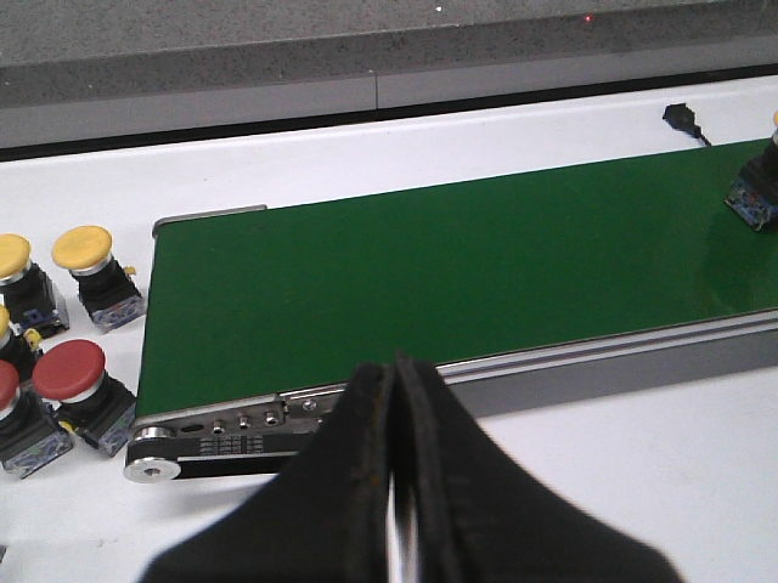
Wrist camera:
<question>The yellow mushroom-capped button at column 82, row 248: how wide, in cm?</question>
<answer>3.6 centimetres</answer>
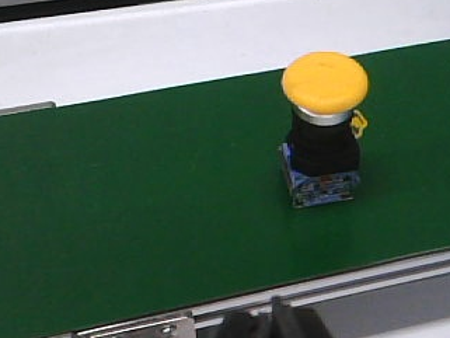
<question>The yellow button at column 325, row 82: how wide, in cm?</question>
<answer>3.8 centimetres</answer>
